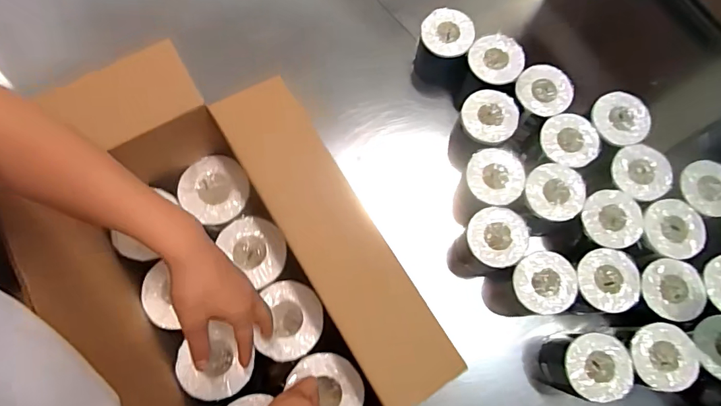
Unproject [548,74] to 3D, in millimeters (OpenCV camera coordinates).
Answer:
(315, -216, 767)

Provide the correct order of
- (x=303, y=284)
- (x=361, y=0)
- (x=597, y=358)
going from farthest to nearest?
1. (x=361, y=0)
2. (x=597, y=358)
3. (x=303, y=284)

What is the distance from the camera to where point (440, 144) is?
852mm

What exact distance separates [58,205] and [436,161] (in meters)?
0.63

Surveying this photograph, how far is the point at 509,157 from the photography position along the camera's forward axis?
0.73 m

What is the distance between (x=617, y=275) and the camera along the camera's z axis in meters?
0.68

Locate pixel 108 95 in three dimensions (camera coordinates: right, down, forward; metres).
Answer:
(-0.358, -0.153, 0.651)

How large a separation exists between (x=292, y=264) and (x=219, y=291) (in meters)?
0.16

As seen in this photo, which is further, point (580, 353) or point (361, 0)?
point (361, 0)

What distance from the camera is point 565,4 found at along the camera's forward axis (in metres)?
0.95

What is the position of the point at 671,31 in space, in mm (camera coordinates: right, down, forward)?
(621, -341, 914)

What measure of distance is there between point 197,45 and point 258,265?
73.9 centimetres

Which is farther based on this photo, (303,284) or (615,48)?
(615,48)

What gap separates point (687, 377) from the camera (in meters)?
0.63

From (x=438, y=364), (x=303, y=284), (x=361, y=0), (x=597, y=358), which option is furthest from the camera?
(x=361, y=0)

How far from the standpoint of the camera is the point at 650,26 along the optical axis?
91.9cm

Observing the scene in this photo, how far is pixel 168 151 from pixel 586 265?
0.60m

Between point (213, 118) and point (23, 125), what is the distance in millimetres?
203

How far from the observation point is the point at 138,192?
0.41 m

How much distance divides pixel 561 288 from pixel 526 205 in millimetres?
133

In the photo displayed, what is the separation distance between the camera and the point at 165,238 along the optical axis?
0.42m

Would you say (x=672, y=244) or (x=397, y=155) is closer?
(x=672, y=244)

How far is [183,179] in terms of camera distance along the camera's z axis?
1.974 ft
